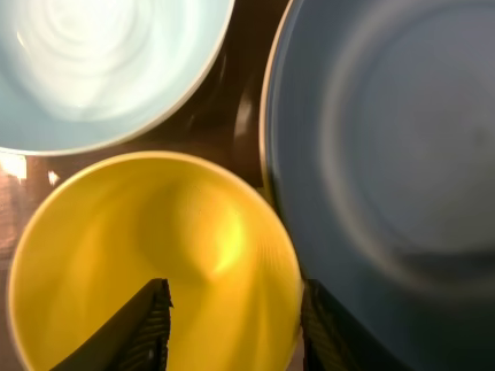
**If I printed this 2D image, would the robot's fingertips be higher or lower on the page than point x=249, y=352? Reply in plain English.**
In the 2D image, the robot's fingertips appear higher than point x=249, y=352.

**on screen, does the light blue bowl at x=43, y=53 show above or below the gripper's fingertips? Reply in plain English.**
In the camera image, the light blue bowl at x=43, y=53 is above the gripper's fingertips.

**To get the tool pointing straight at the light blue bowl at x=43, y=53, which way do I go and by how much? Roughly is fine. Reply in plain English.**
Go 8 centimetres left and 5 centimetres up.

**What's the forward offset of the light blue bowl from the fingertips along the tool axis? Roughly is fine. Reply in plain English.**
Around 9 centimetres to go.

